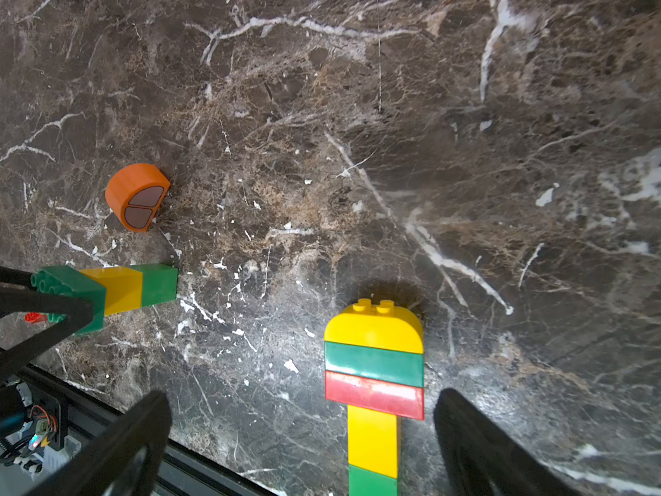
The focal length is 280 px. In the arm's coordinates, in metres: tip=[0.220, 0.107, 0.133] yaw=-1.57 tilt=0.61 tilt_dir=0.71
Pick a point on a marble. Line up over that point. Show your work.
Marble: pixel (448, 157)
Going straight down, the gripper lands at: (365, 329)
Offset right in the picture ≈ 0.048 m
Offset up in the picture ≈ 0.106 m
Picture right, in the arm's axes = (cos(yaw), sin(yaw)) = (cos(-1.57), sin(-1.57)) = (0.001, -1.000)
Picture up, in the arm's axes = (-sin(yaw), cos(yaw)) = (1.000, 0.001)
Move = offset right · picture right + offset up · picture up = 0.048 · (0.001, -1.000) + 0.106 · (1.000, 0.001) = (0.106, -0.048) m
Target = tip + move = (0.220, 0.107) + (0.106, -0.048) = (0.326, 0.059) m
Length of the move = √(0.106² + (-0.048)²) = 0.116 m
Already lined up (within 0.02 m)? 0.116 ≥ 0.02, so no
